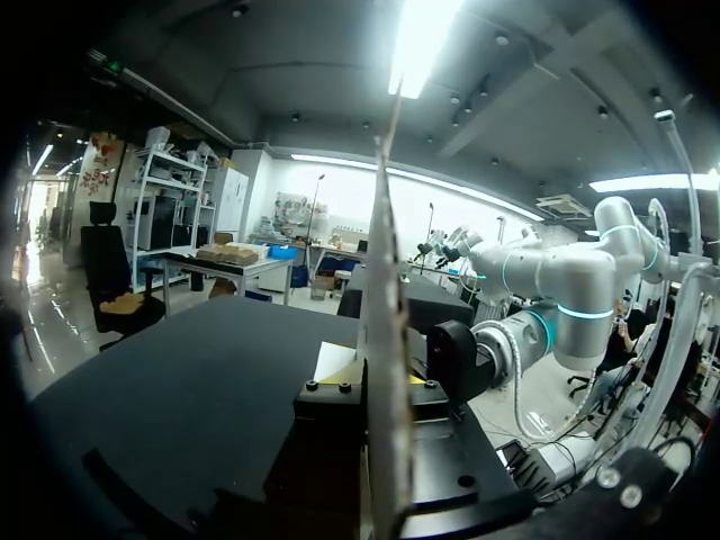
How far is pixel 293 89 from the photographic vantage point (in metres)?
2.777

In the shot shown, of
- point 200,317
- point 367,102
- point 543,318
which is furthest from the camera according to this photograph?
point 367,102

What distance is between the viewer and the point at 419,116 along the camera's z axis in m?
3.311

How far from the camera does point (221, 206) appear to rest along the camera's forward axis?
3.171 metres

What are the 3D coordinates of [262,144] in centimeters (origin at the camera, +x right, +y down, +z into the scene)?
(-214.7, -267.1, 380.6)

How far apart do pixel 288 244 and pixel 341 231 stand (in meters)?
1.122

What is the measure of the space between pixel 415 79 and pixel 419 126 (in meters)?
2.459

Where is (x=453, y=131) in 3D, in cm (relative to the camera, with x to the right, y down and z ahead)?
(137.1, -243.0, 317.2)

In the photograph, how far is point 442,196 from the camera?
15.965 ft

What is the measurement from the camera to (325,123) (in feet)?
13.236

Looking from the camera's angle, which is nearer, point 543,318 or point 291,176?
point 543,318

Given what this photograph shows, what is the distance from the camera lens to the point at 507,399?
1.527 metres

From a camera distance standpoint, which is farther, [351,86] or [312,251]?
[312,251]

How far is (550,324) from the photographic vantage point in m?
0.311

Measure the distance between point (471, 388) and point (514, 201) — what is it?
546.8 centimetres

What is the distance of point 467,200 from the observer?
4.916 m

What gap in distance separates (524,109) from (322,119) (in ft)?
12.093

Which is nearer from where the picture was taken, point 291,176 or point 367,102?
point 367,102

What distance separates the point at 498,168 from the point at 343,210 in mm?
3678

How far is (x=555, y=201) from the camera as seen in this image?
10.105ft

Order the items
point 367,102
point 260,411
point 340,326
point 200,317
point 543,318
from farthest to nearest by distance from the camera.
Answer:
1. point 367,102
2. point 340,326
3. point 200,317
4. point 543,318
5. point 260,411

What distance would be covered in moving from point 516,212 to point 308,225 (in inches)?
189.59

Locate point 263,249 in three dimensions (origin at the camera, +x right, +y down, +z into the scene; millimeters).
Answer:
(-862, -238, 1767)
